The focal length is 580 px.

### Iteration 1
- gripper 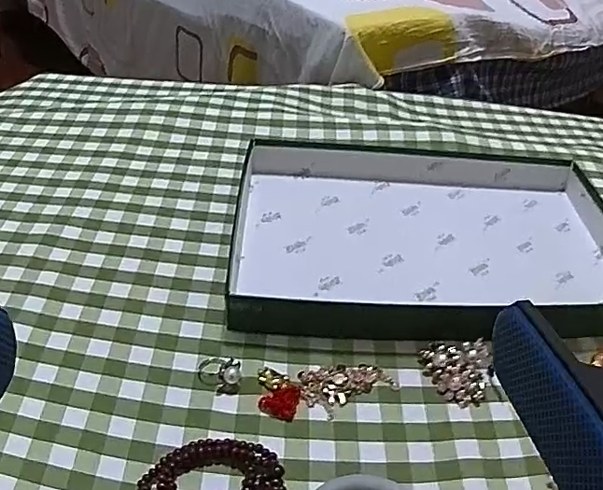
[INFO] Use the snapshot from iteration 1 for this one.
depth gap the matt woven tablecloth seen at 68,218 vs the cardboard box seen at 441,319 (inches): 3
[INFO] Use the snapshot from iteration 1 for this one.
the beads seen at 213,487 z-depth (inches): 11

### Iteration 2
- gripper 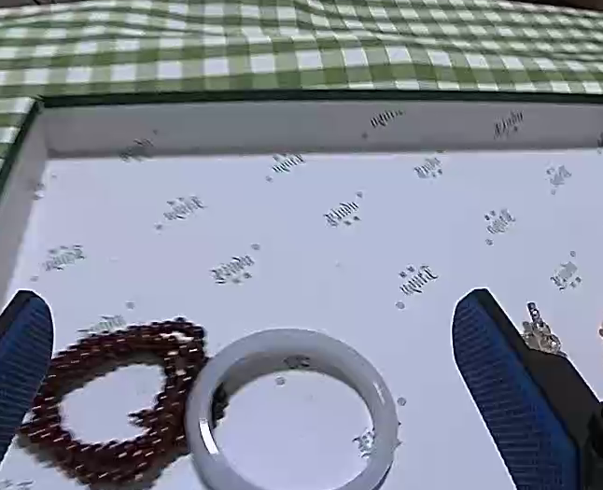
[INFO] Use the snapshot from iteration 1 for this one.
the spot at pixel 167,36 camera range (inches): 43
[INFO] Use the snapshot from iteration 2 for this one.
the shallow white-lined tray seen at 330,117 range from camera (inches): 11

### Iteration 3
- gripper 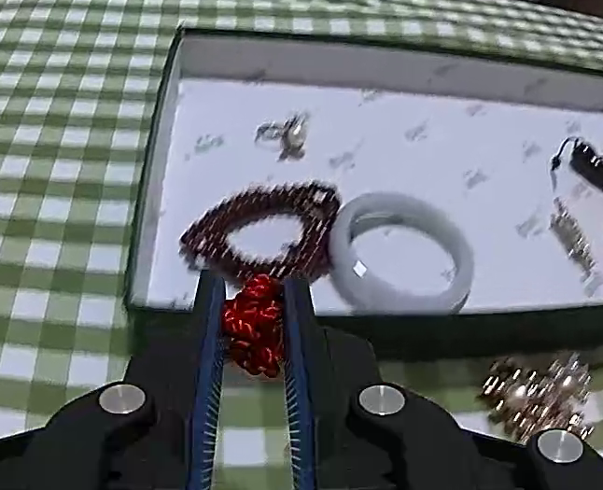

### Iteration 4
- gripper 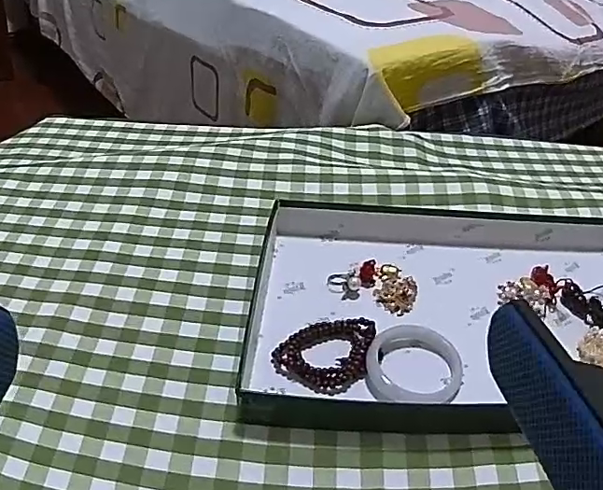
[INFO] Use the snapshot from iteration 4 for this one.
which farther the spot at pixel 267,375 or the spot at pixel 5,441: spot at pixel 267,375
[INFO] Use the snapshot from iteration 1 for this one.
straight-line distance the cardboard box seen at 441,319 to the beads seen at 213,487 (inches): 7
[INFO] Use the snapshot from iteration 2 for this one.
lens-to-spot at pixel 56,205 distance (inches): 10
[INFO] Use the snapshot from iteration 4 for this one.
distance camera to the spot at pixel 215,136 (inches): 27
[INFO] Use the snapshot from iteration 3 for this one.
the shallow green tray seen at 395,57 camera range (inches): 14
